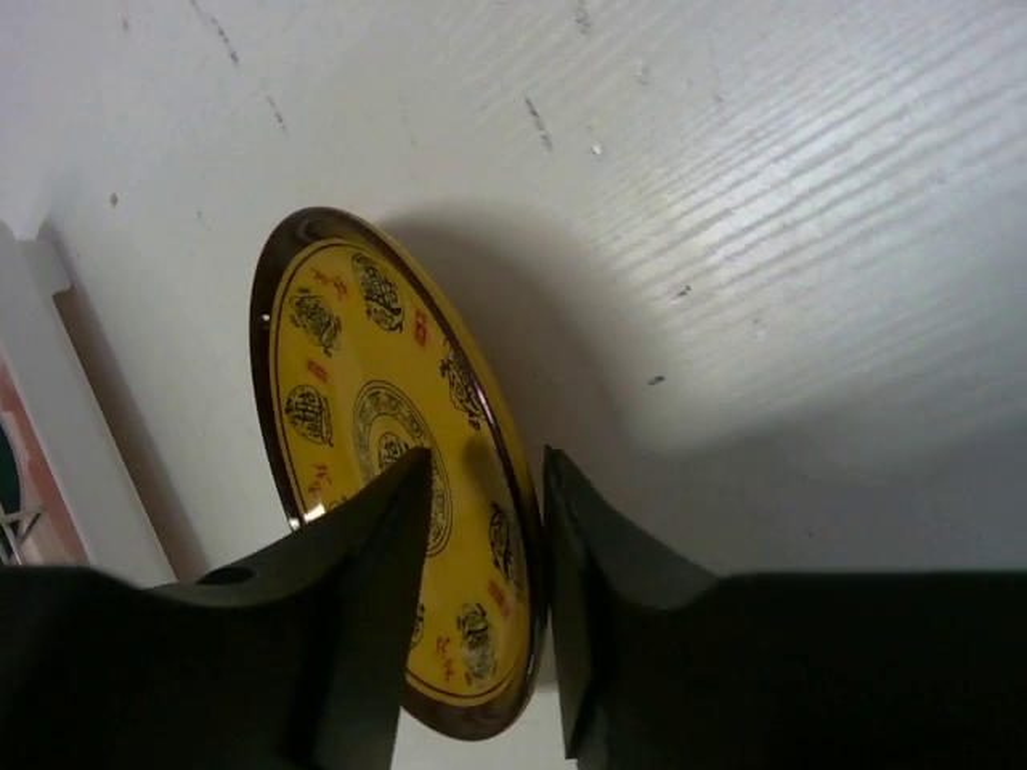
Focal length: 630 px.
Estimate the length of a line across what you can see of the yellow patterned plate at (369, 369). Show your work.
True span ≈ 14.7 cm
Edge pixels: (291, 216), (509, 724)
Apparent span = sqrt((509 - 291)^2 + (724 - 216)^2) = 553 px
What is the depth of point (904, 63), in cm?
10.9
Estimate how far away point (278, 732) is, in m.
0.06
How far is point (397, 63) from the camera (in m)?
0.17
